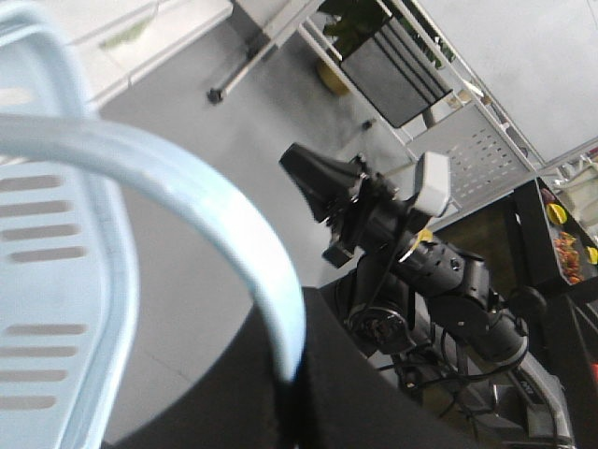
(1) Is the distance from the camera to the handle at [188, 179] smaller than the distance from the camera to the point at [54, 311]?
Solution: yes
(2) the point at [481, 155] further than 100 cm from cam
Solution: yes
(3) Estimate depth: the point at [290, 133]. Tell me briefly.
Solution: It's about 225.0 cm away.
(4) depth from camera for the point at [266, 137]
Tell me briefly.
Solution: I'd estimate 209.6 cm.
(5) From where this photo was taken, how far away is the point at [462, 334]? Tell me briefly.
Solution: Maybe 46.4 cm.
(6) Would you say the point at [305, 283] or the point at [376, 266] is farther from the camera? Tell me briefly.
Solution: The point at [305, 283] is more distant.
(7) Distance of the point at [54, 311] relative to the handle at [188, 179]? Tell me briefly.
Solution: Roughly 26.6 cm in a straight line.
